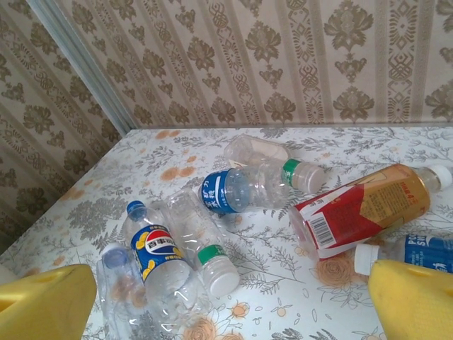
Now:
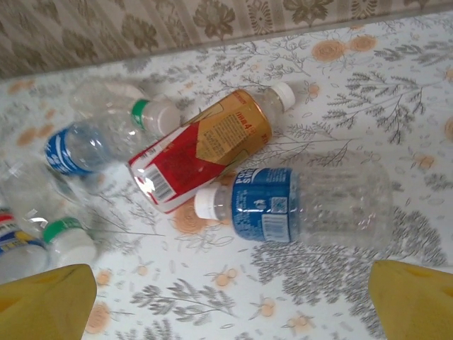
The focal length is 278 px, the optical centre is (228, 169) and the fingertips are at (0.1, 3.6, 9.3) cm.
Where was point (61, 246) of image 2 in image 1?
[214, 269]
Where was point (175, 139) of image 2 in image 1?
[342, 195]
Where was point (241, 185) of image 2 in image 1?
[415, 247]
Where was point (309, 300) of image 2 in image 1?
out of view
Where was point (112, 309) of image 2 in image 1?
out of view
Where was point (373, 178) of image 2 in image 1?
out of view
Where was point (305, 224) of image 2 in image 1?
out of view
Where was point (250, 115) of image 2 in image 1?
[414, 186]
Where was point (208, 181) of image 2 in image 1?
[365, 239]
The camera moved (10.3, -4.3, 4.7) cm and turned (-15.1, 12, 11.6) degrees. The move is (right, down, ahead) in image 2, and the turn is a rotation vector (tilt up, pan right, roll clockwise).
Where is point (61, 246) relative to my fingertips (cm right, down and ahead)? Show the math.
Same point in image 1: (214, 269)
Lens distortion: small
Without the rotation = (214, 269) rotated by (15.1, -12, -11.6) degrees = (170, 200)
Parallax in x = 170 - 61 = 109 px
Pixels from centre = 170 - 228 = -58 px
Depth = (focal length * move right - pixels from centre * move ahead) / parallax = (278 * 10.3 - (-58) * 4.7) / 109 = (2863.4 - (-272.6)) / 109 = 3136 / 109 = 28.8 cm
Right of the camera: about -17.7 cm
Down from the camera: about 8.1 cm
Offset = (right, down, depth) - fingertips = (-17.7, 8.1, 28.8) - (0.1, 3.6, 9.3) = (-17.8, 4.5, 19.5) cm
If I closed now, would that point be between the fingertips? no
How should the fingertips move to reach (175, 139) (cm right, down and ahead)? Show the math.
Same point in image 1: (342, 195)
Lens distortion: small
Without the rotation = (342, 195) rotated by (15.1, -12, -11.6) degrees = (276, 105)
Parallax in x = 276 - 175 = 101 px
Pixels from centre = 276 - 228 = 48 px
Depth = (focal length * move right - pixels from centre * move ahead) / parallax = (278 * 10.3 - 48 * 4.7) / 101 = (2863.4 - 225.6) / 101 = 2637.8 / 101 = 26.1 cm
Right of the camera = (x - centre x) * depth / focal length = (175 - 228) * 26.1 / 278 = -5.0 cm
Down from the camera = (y - centre y) * depth / focal length = (139 - 169) * 26.1 / 278 = -2.8 cm
Offset = (right, down, depth) - fingertips = (-5.0, -2.8, 26.1) - (0.1, 3.6, 9.3) = (-5.1, -6.4, 16.8) cm
If I closed now, would that point be between the fingertips? no
